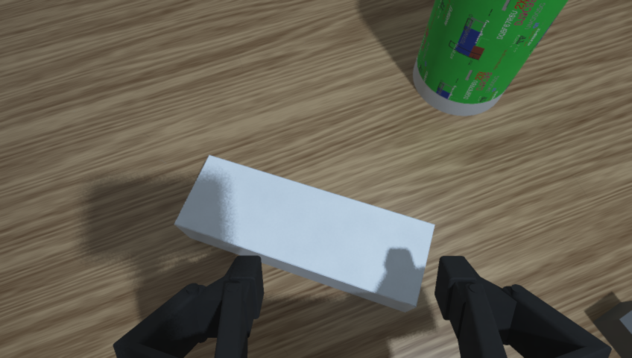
Would the block at [308, 232] be farther from the viewpoint than the point at [226, 45]?
Answer:
no
Determine whether the point at [77, 197] is located at a distance greater than 60 centimeters from the camera.
Answer:
no
Measure the straight-line distance from the block at [308, 232] to the point at [226, 45]. Answer in cm.
Answer:
The distance separating the block at [308, 232] and the point at [226, 45] is roughly 18.0 centimeters.
Estimate depth: the point at [437, 346]. Answer in cm.
Answer:
The camera sees the point at [437, 346] at a depth of 21.8 centimeters.
How far are the point at [54, 293] and the point at [77, 197] from each other, in cm?
Answer:
As the crow flies, the point at [54, 293] to the point at [77, 197] is 6.2 centimeters.
